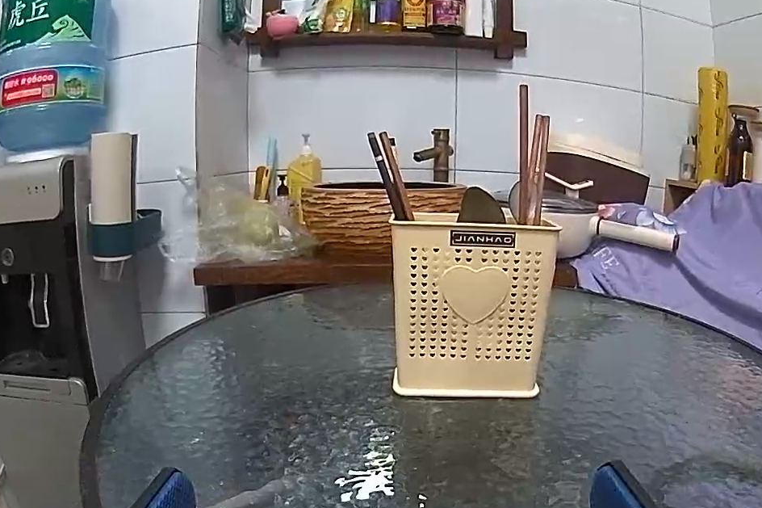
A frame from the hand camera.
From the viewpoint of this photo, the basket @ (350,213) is 98 centimetres away.
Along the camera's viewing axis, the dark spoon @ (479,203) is 42 centimetres out.
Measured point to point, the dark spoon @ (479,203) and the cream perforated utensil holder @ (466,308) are 9 centimetres apart.
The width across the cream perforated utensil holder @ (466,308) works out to 13 centimetres.
